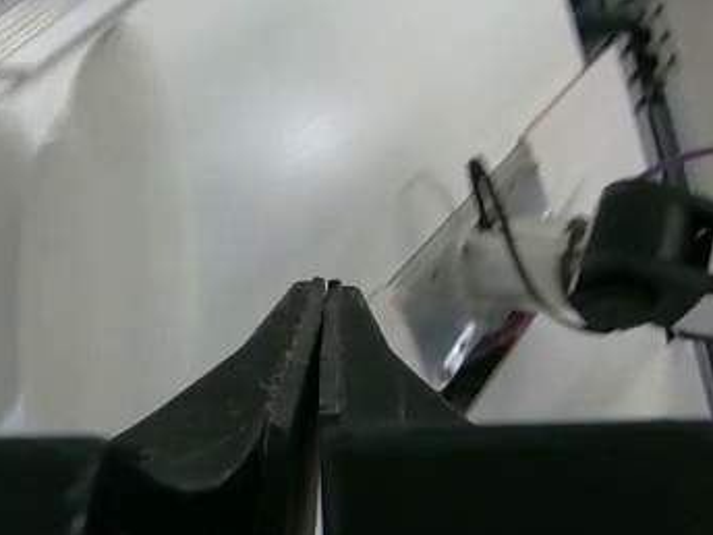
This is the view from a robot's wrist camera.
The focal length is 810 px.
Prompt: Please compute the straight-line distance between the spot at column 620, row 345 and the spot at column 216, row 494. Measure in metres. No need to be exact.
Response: Straight line: 0.79 metres.

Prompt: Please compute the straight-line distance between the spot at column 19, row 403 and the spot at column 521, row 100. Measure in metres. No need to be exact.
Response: Straight line: 0.45 metres.

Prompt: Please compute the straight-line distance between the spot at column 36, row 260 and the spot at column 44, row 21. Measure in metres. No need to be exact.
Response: Straight line: 0.10 metres.

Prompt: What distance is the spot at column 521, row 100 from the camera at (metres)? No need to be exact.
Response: About 0.65 metres from the camera.

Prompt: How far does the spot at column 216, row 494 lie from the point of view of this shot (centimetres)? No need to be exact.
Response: Approximately 4 centimetres.

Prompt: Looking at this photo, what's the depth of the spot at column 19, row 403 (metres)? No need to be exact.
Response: It's roughly 0.35 metres from the lens.

